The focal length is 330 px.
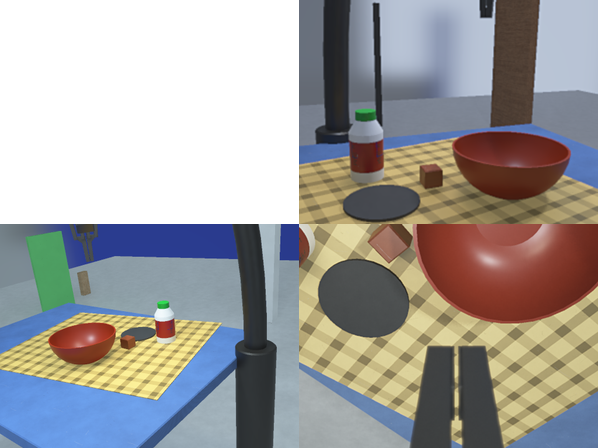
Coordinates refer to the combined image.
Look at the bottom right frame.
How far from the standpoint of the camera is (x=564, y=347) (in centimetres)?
39.4

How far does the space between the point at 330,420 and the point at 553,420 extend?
1419 mm

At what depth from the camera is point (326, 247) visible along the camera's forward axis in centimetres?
32.4

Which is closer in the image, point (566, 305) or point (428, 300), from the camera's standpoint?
point (566, 305)

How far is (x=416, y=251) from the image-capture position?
0.841ft

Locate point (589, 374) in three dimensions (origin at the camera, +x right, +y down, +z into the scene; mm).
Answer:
(180, 49, 420)

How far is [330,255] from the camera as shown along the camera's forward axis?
0.33 metres

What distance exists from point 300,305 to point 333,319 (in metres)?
0.04

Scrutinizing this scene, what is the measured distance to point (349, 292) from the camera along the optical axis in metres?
0.35

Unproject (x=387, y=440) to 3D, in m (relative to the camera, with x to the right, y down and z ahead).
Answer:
(-0.326, 0.558, 1.742)

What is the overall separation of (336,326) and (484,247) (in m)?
0.20

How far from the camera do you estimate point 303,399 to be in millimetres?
1557

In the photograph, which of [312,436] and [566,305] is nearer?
[566,305]

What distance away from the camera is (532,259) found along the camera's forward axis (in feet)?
1.03

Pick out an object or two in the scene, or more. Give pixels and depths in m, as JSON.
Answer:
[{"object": "block", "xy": [390, 241], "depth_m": 0.290}, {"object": "coaster", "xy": [364, 298], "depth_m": 0.355}]

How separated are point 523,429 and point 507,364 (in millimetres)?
139

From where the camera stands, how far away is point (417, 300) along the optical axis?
35.9 centimetres

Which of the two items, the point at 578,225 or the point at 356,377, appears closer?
the point at 578,225
